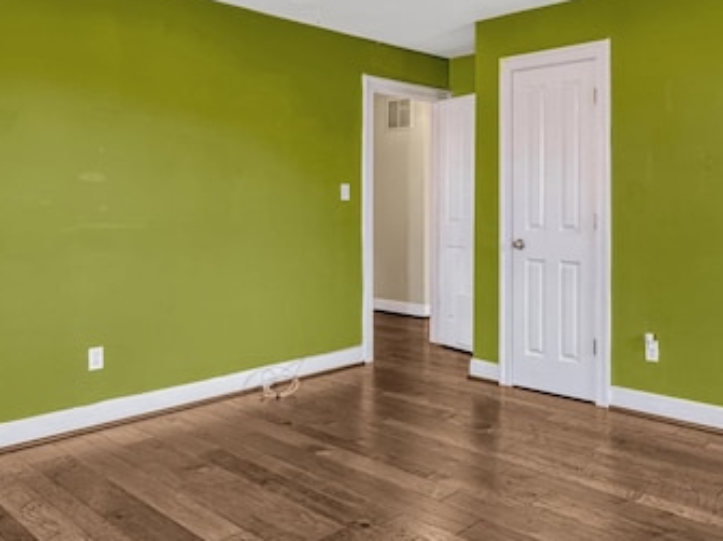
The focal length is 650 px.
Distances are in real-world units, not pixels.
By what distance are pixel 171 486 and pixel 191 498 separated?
18 cm

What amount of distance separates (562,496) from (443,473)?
0.56m

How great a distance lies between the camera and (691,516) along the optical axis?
2.39 metres

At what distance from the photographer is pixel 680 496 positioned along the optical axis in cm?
256

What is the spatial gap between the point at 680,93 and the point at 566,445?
198cm

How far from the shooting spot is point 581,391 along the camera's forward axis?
3.89 m

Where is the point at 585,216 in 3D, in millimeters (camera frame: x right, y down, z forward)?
(1363, -324, 3763)

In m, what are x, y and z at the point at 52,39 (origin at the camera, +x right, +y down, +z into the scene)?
(-1.54, -1.19, 3.63)

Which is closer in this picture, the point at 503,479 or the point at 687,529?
the point at 687,529

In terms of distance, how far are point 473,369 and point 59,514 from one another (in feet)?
8.41

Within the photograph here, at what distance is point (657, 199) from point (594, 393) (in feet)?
4.06

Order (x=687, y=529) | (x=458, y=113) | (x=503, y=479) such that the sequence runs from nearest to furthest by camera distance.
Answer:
(x=687, y=529), (x=503, y=479), (x=458, y=113)

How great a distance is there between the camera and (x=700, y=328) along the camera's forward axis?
10.7 feet

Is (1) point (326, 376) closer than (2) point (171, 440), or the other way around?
(2) point (171, 440)

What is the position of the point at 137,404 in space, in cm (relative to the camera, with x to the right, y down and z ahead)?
(-121, 74, 404)

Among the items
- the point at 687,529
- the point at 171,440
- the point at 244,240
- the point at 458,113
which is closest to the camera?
the point at 687,529

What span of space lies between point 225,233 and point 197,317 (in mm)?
540

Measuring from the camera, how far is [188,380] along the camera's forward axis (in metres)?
4.23

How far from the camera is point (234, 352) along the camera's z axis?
174 inches

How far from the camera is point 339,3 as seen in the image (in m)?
4.00

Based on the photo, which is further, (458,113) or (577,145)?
(458,113)

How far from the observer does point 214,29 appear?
4161 mm

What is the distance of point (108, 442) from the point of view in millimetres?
3655
